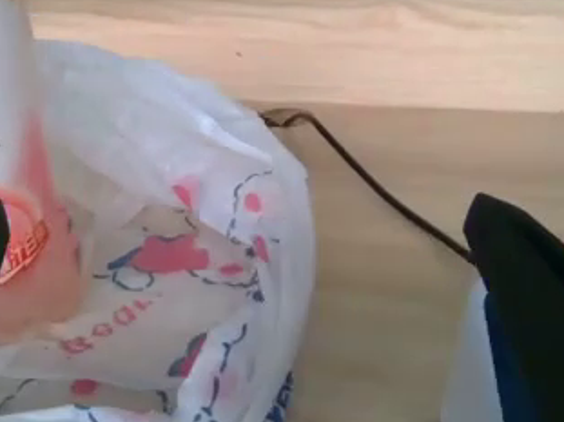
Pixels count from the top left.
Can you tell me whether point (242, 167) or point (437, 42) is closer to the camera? point (242, 167)
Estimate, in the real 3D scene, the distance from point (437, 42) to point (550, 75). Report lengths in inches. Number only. 3.7
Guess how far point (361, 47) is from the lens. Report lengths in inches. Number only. 20.9
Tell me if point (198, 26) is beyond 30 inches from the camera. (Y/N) N
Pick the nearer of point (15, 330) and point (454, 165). point (15, 330)
